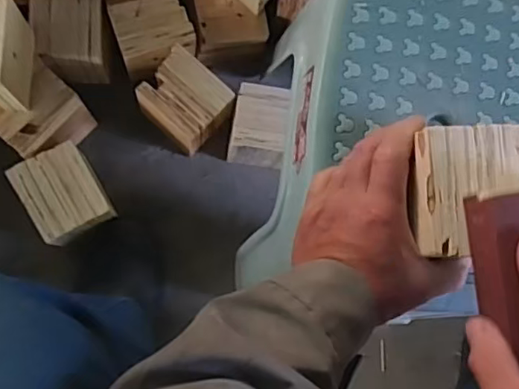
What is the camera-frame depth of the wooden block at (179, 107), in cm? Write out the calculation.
Edge pixels: (158, 67), (221, 126)
Physical size across the view ≈ 10.9 cm
Size in the image = √((221 − 158)² + (126 − 67)²) = 86 px
Focal length ≈ 570 px
Depth = focal length × physical size ÷ size in the image = 570 × 10.9 ÷ 86 = 72.2 cm
